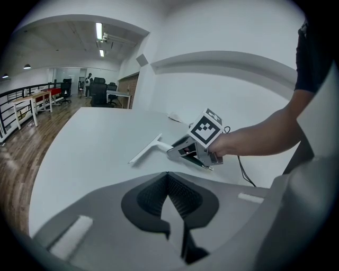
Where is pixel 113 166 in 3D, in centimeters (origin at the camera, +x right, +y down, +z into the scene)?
(-15.4, 9.4, 19.4)

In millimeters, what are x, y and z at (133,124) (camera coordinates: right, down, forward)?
(-218, -58, 484)

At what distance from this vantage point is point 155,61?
101.6cm

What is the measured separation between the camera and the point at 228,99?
21.96 inches

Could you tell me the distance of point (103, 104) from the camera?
5.667 feet

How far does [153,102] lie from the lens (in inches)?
54.81

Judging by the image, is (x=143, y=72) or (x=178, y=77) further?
(x=143, y=72)

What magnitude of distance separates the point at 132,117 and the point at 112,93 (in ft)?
7.401

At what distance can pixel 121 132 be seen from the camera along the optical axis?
368mm

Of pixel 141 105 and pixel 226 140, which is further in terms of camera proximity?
pixel 141 105

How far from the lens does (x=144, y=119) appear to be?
2.079 feet

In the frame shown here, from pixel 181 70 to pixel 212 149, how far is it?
1.109m

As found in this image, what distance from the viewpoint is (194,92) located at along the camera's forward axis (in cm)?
79.5

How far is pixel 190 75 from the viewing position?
31.58 inches

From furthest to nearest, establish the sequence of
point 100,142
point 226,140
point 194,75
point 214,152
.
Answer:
1. point 194,75
2. point 100,142
3. point 214,152
4. point 226,140

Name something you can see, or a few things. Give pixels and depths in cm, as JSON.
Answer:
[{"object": "squeegee", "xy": [145, 150], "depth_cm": 27.6}]

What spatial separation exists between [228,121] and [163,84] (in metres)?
1.059

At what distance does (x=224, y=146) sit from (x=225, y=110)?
23.38 inches
